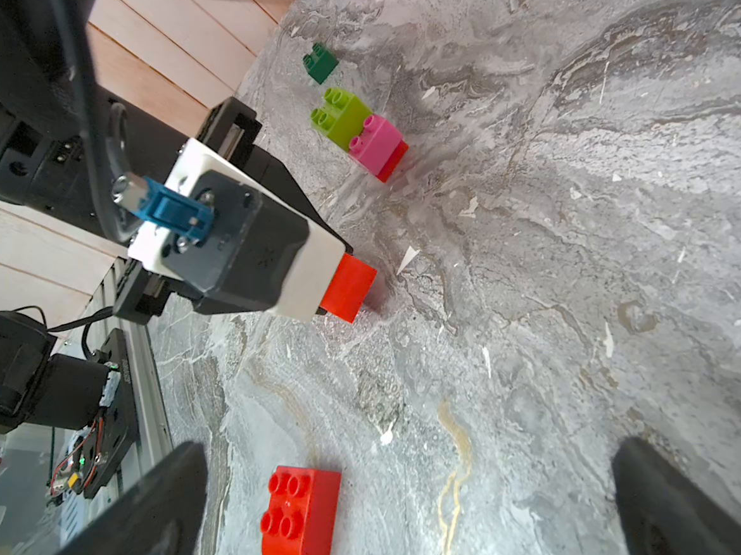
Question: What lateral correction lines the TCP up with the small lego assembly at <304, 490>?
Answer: Left 5.7 cm

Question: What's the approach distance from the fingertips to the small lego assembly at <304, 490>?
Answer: 7.4 cm

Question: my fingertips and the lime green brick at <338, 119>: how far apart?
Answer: 23.0 cm

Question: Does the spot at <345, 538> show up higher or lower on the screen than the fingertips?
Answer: Lower

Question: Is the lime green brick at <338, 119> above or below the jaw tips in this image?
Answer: Above

